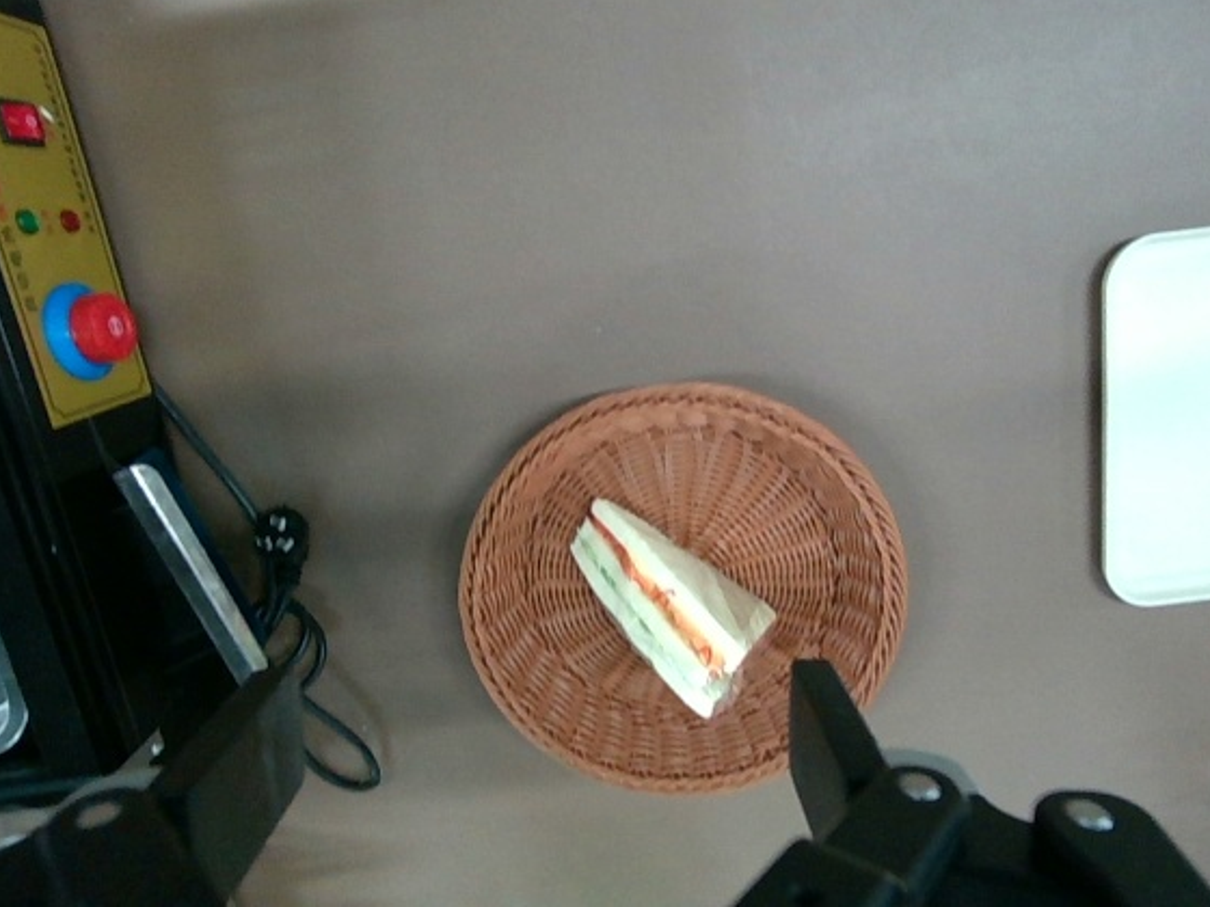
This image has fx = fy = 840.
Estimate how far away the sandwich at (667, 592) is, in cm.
52.9
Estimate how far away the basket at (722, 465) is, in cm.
56.3
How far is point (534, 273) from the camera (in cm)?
55.4
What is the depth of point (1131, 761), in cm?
63.8
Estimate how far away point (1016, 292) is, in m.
0.558
